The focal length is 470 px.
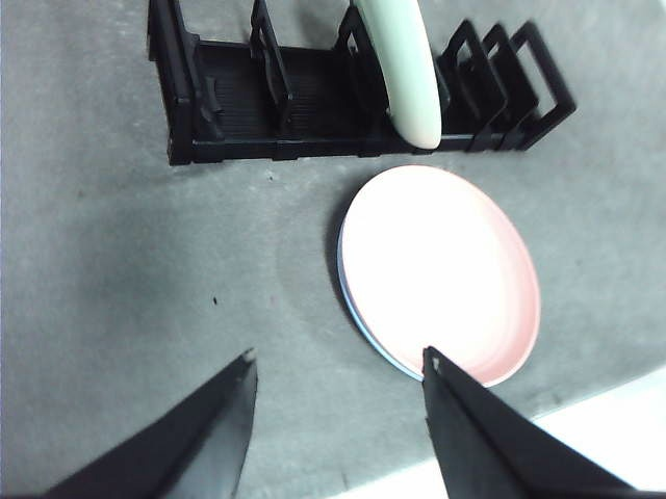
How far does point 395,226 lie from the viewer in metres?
0.44

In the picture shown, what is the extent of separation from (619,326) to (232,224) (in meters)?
0.41

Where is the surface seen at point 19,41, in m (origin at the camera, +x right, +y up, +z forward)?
(-0.254, 0.166, 0.372)

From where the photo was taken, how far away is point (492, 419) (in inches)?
3.34

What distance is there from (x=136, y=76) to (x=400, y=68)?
0.728ft

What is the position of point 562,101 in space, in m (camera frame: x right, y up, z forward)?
(0.229, 0.154, 0.490)

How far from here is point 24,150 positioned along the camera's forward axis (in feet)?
1.12

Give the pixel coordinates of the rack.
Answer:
[208, 103]

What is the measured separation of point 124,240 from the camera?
0.34 metres

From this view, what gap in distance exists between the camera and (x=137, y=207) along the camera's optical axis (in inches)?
14.02

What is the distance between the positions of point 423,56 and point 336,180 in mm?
141

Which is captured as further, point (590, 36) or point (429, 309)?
point (590, 36)

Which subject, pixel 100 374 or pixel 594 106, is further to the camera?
pixel 594 106

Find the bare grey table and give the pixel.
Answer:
(134, 270)

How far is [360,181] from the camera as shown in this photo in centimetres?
44.7

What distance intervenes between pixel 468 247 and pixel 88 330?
0.33 meters

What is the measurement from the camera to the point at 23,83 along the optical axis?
36.0 centimetres

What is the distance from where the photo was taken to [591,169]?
0.59m

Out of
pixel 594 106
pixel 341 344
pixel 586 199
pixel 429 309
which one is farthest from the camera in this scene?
pixel 594 106

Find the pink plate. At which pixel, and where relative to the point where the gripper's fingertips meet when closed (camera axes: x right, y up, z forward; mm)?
[441, 270], offset (93, 10, 317)
